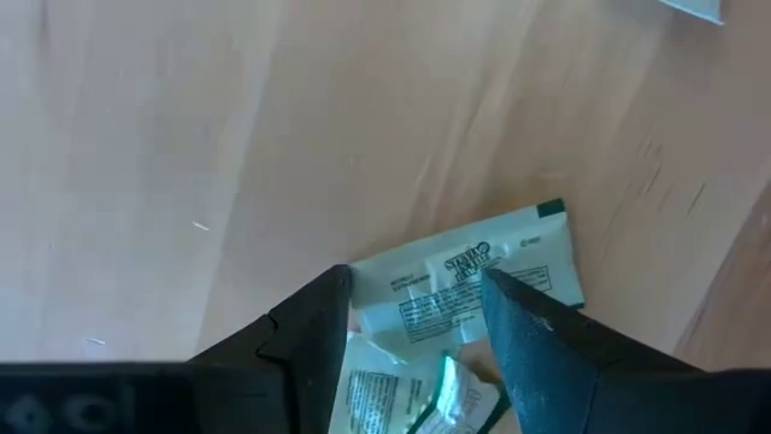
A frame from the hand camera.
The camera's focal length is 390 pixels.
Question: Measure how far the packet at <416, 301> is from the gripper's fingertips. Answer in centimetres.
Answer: 0.9 centimetres

